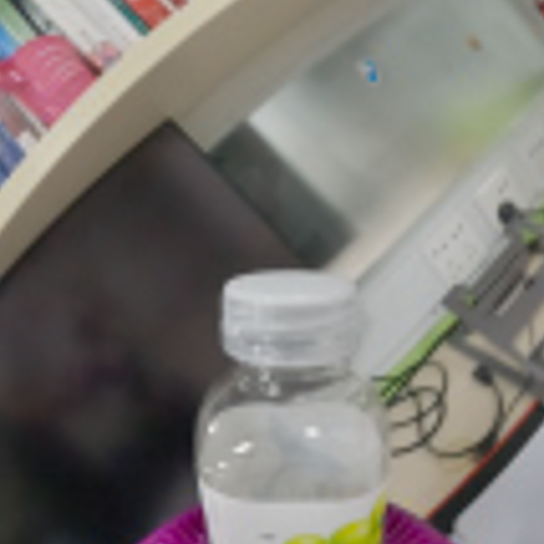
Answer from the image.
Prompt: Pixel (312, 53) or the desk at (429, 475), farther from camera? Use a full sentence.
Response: Between the desk at (429, 475) and pixel (312, 53), the one that lies farther from the camera is pixel (312, 53).

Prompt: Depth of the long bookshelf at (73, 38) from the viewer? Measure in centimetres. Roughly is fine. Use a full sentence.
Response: Measured from the camera, the long bookshelf at (73, 38) is 31 centimetres away.

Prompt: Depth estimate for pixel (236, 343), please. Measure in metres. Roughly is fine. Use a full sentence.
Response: The distance from the camera to pixel (236, 343) is 0.10 metres.

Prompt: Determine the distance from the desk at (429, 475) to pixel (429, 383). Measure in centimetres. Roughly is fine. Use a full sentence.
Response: distance from the desk at (429, 475) to pixel (429, 383) is roughly 15 centimetres

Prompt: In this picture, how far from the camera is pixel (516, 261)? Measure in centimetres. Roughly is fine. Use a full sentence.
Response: The depth of pixel (516, 261) is 51 centimetres.

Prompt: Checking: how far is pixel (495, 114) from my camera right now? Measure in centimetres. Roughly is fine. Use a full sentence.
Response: Pixel (495, 114) has a depth from the camera of 62 centimetres.

